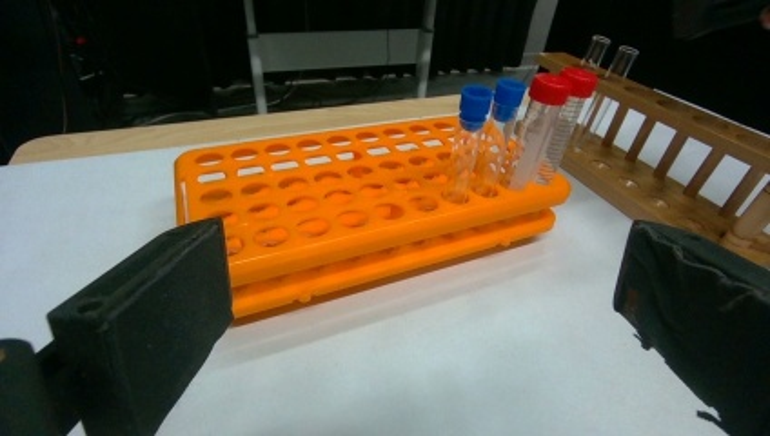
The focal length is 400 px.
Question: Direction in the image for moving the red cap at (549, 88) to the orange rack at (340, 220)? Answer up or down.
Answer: down

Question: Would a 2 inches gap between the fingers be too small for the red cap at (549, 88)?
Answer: no

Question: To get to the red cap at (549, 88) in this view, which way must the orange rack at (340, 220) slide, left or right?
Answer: right

